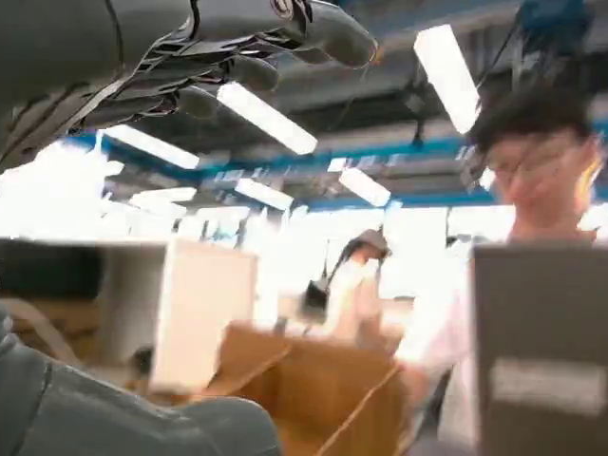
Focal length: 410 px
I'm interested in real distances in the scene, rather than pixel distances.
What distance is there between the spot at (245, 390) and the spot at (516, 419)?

22.4 cm

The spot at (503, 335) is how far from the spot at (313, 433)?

approx 17.1 cm

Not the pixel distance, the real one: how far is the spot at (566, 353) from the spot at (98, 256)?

approx 79.2 cm

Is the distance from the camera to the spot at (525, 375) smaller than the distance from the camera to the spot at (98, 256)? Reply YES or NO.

YES

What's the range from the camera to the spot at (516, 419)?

The camera is 34.1 cm from the spot at (516, 419).

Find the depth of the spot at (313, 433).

I'd say 30.8 cm.

